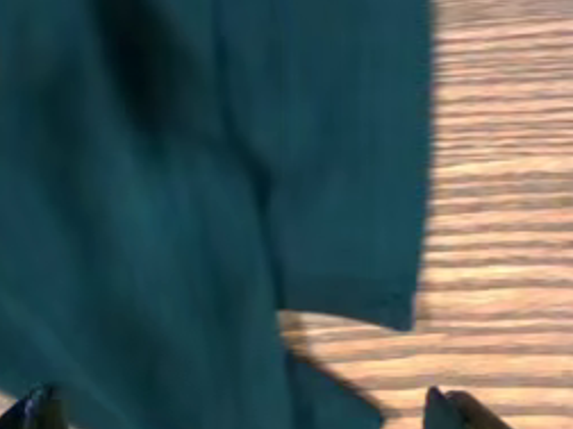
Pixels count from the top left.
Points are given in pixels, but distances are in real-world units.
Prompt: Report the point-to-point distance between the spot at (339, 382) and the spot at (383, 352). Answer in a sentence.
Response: A string stretched from the spot at (339, 382) to the spot at (383, 352) would measure 1.5 cm.

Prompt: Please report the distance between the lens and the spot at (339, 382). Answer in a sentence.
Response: The spot at (339, 382) sits 19.6 cm from the camera.

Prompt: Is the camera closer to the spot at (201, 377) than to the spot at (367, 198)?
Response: no

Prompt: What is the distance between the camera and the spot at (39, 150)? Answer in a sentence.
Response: The spot at (39, 150) appears at a camera distance of 20.3 cm.

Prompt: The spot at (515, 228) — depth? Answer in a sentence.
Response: The z-distance from the camera to the spot at (515, 228) is 17.0 cm.

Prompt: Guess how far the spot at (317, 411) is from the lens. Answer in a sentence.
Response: Measured from the camera, the spot at (317, 411) is 19.8 cm away.

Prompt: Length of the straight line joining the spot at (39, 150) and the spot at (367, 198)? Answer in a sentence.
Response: From the spot at (39, 150) to the spot at (367, 198) it is 9.3 cm.

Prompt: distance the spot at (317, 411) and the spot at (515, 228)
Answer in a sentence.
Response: Going straight from the spot at (317, 411) to the spot at (515, 228) covers 7.1 cm.

